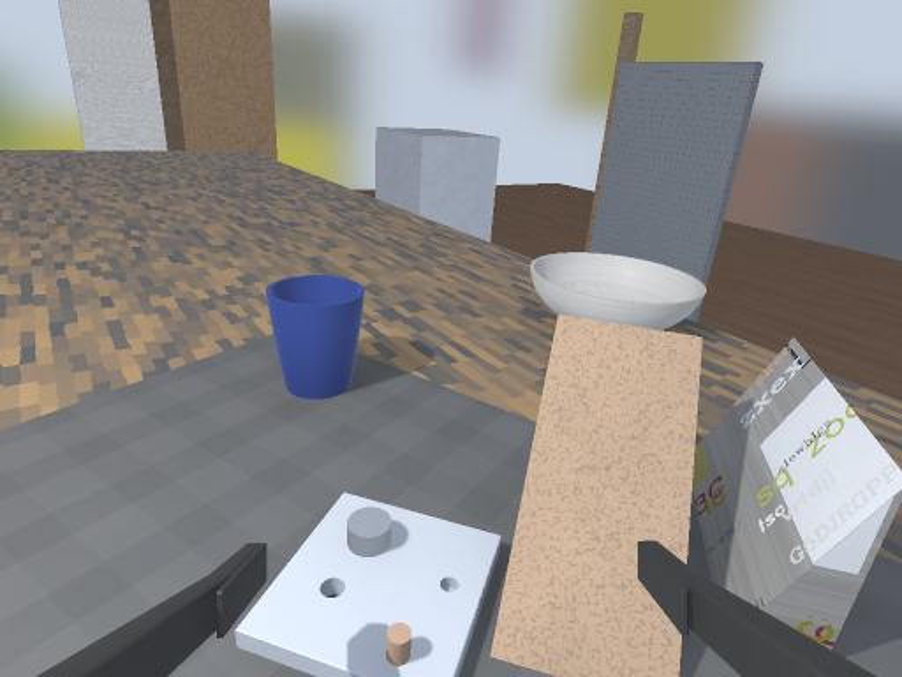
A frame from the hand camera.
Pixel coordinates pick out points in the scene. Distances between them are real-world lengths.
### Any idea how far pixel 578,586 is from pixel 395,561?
about 6.9 cm

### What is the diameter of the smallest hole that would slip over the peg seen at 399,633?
about 0.8 cm

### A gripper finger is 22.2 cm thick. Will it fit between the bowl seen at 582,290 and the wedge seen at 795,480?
no

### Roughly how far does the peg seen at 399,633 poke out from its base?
about 1.0 cm

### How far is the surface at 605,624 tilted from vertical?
about 50°

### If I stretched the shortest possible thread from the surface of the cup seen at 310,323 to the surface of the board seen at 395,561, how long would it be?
about 9.7 cm

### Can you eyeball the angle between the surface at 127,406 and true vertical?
about 90°

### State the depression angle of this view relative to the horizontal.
about 23°

